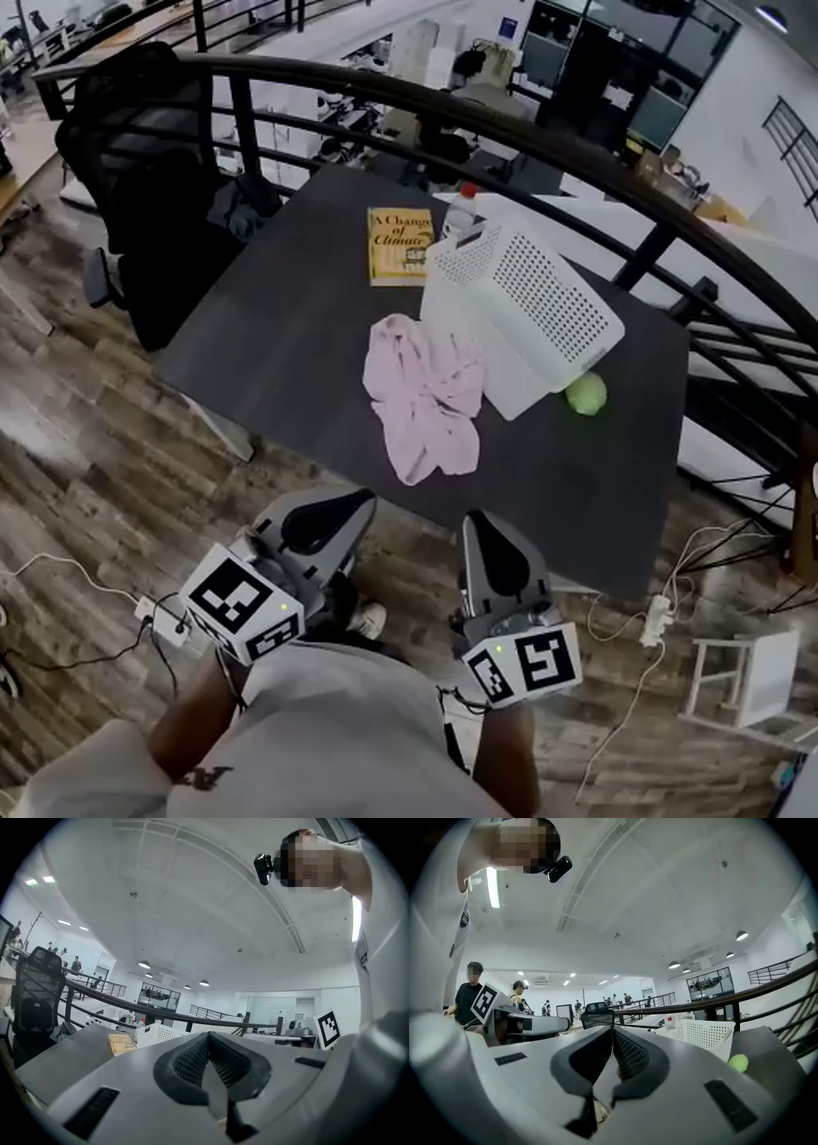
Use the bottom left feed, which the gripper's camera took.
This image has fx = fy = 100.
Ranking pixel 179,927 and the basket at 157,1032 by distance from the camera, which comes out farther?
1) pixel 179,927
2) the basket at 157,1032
1
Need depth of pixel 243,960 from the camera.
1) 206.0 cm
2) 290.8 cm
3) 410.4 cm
3
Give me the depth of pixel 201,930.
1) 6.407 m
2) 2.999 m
2
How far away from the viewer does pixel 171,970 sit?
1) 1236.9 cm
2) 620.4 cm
2
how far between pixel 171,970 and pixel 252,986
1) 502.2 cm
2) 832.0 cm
1
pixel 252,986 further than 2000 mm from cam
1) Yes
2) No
1
